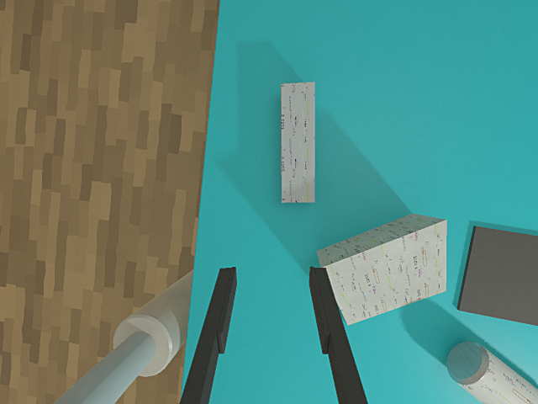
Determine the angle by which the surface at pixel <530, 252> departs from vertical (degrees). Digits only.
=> 90
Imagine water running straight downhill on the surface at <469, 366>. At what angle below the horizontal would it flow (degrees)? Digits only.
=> 90
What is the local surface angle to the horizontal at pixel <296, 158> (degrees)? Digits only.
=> 0
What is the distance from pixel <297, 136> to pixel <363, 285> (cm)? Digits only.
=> 19
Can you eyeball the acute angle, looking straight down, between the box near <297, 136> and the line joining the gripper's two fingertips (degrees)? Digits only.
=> 90
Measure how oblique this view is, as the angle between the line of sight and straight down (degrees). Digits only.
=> 7
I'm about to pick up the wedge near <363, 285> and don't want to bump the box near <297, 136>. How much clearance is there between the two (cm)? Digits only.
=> 6
